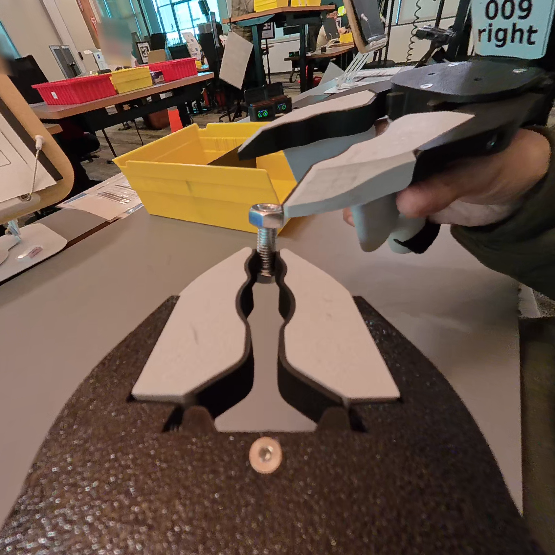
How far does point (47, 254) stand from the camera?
0.41 meters

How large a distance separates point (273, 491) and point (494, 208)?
213mm

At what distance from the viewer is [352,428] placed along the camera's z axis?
2.45 inches

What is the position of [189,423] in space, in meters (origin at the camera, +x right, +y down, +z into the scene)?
(-0.019, 0.031, 0.057)

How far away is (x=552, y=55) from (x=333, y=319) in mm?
178

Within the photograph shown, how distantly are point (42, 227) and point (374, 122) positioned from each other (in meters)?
0.59

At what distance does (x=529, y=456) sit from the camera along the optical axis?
0.576 feet

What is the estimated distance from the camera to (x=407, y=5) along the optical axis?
4259mm

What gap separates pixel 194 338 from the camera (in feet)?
0.25

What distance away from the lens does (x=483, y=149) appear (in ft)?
0.38

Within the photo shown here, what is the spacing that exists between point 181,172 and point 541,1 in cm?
35.3

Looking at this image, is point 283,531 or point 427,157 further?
point 427,157

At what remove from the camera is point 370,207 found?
13.1 cm

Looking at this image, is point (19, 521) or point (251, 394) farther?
point (251, 394)

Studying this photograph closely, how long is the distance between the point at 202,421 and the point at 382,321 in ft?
0.20

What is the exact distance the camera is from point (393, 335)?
0.08 meters

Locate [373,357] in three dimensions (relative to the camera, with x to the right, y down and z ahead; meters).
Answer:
(0.026, 0.022, 0.074)

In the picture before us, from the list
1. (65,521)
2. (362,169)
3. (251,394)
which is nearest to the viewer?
(65,521)

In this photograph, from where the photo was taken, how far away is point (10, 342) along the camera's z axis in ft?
0.94

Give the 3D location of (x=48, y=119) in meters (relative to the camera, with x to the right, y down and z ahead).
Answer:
(-1.273, -0.876, 1.404)

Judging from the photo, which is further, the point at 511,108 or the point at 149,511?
the point at 511,108

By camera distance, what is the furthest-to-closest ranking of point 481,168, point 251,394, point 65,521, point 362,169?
point 251,394 → point 481,168 → point 362,169 → point 65,521

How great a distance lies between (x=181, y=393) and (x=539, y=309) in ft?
1.10
